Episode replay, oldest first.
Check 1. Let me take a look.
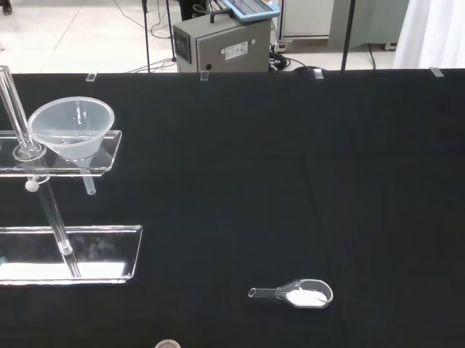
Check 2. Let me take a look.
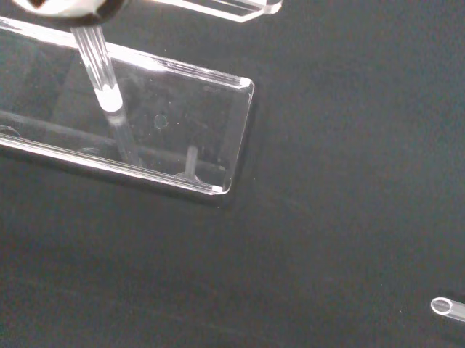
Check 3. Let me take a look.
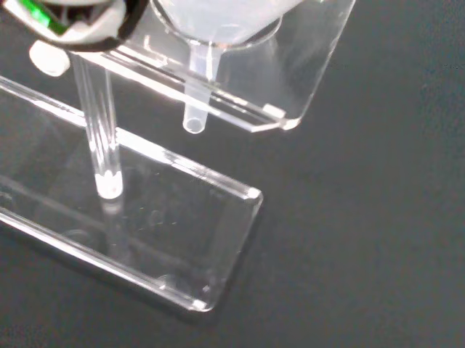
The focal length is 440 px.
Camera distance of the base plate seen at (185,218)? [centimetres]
31.9
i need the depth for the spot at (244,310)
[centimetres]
29.3
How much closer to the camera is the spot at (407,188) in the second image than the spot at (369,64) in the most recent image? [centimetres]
10.0
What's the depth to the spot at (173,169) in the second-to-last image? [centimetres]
32.3
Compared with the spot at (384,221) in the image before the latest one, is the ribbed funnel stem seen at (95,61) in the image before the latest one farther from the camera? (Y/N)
N
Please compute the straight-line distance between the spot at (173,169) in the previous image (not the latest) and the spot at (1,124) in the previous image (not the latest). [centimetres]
12.8
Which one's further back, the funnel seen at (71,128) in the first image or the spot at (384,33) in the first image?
spot at (384,33) in the first image
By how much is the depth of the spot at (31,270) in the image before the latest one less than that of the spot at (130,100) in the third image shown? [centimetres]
7.4
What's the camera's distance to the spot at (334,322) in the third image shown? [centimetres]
30.0
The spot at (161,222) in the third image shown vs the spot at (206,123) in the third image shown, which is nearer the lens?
spot at (161,222) in the third image shown
